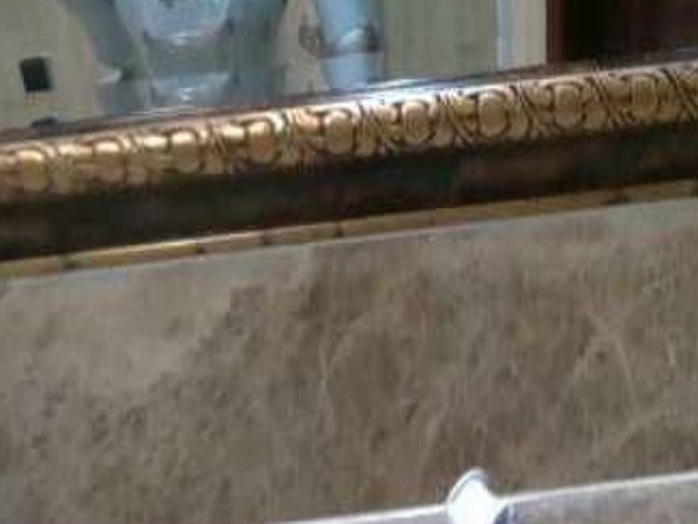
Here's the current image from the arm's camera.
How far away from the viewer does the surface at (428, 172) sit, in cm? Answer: 37.5 centimeters
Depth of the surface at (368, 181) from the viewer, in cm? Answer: 37.7 centimeters
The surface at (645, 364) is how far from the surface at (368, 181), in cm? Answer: 17.6 centimeters
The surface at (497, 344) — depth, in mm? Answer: 389 millimeters
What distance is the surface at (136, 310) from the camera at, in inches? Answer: 15.5 inches
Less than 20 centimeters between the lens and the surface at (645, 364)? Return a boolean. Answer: false
